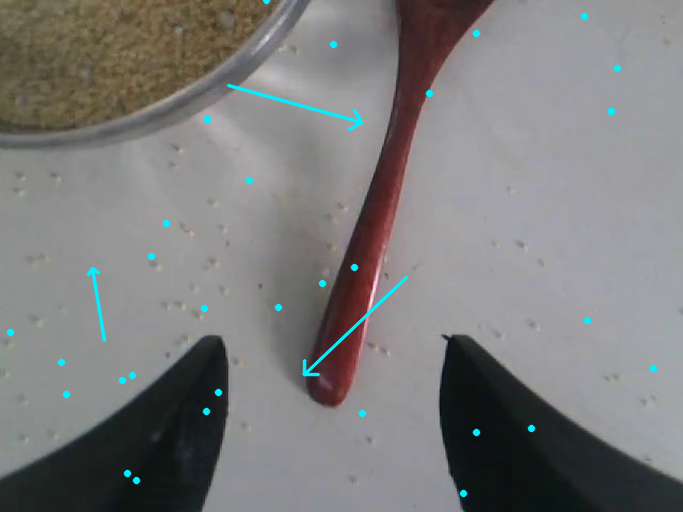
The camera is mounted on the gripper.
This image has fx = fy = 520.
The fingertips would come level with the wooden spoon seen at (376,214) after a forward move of 65 millimetres.
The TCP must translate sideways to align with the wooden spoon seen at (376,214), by 14 millimetres right.
